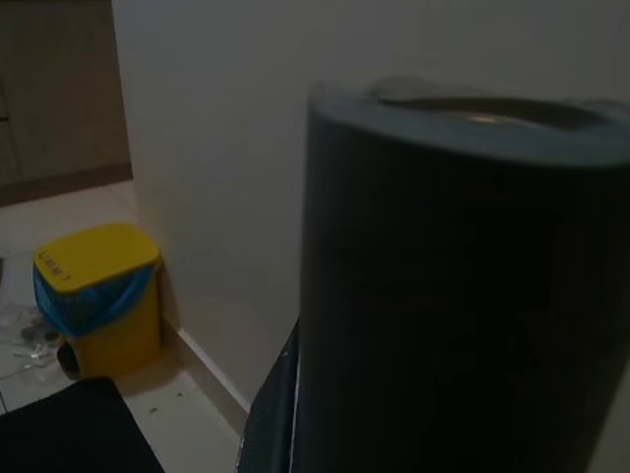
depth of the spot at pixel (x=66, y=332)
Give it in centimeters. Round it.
109 cm
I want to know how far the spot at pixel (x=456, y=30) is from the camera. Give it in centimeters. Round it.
45 cm
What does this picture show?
It shows a dark cylindrical object close to the camera, with a yellow bin standing on a tiled floor beside a pale wall.
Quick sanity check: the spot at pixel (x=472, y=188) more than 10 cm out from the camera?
no
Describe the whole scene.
A large dark cylinder with a hollow-looking top fills much of the right side in a dimly lit indoor space. Behind it is a plain pale wall with a skirting strip along its base. To the left, a yellow bin with a blue liner stands on a light tiled floor, near some clear plastic-looking clutter and a dark flat item.
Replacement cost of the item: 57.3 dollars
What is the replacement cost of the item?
57.3 dollars
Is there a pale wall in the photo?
Yes, there is.
